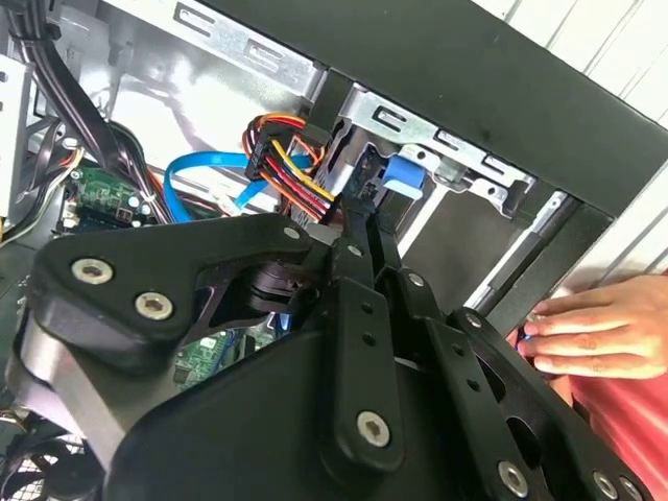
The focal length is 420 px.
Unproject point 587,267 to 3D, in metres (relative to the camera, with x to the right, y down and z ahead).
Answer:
(0.255, 0.019, 0.410)

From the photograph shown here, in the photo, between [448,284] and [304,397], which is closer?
[304,397]

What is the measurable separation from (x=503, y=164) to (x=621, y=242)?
32.4 cm

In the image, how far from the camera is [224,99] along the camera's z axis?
0.297 m

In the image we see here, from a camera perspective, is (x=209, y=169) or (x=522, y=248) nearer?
(x=522, y=248)

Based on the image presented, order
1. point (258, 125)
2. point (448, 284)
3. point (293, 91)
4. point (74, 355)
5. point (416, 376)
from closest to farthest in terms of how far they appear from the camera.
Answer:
point (74, 355) → point (416, 376) → point (293, 91) → point (258, 125) → point (448, 284)

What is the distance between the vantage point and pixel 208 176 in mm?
323

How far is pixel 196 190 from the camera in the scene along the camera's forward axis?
0.328 m

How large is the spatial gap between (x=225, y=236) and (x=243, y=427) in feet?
0.153

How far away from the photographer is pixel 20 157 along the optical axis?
15.1cm

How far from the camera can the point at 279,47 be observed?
129 millimetres

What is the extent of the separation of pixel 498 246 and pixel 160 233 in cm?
17.0

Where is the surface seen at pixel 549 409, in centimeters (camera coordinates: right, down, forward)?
(4.9, 3.6, 9.2)

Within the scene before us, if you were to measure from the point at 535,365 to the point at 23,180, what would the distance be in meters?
0.431

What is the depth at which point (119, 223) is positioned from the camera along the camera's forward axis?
0.319 meters

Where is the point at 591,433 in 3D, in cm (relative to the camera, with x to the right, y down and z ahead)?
(5.7, 4.0, 8.9)

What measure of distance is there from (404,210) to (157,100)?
21.2 cm

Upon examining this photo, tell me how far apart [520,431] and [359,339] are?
0.049 m

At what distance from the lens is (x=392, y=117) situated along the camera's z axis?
0.144 meters

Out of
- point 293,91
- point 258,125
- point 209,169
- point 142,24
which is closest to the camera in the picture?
point 293,91

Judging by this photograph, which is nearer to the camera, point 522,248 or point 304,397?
point 304,397

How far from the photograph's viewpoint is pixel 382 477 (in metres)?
0.058

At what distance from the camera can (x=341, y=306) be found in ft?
0.286
